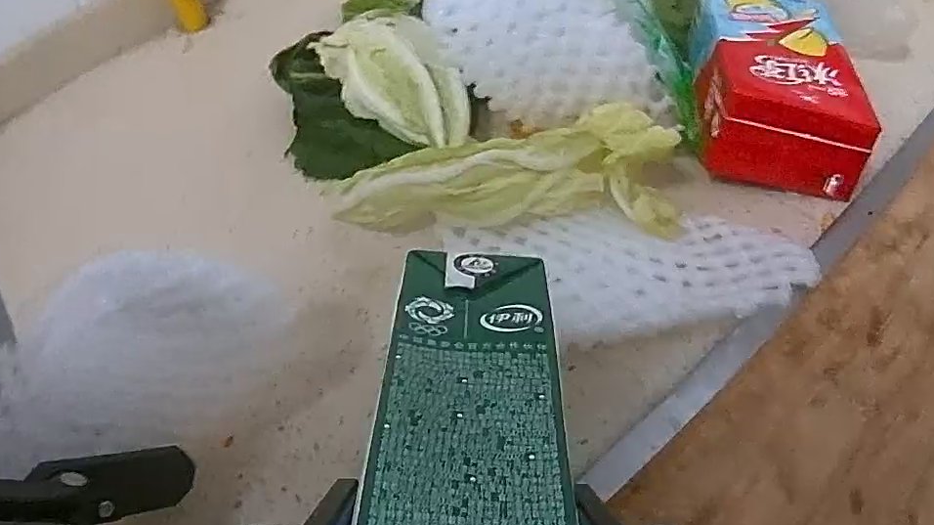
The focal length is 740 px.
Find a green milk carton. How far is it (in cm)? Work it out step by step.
Pixel: (469, 453)
Opposite edges: (360, 478), (572, 478)
Span in the image = 572 - 360 = 212 px
True span ~ 3.1 cm
Depth = focal length * true span / span in the image = 740 * 3.1 / 212 = 10.8 cm
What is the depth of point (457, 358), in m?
0.126
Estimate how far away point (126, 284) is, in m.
0.178
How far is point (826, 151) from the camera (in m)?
0.249
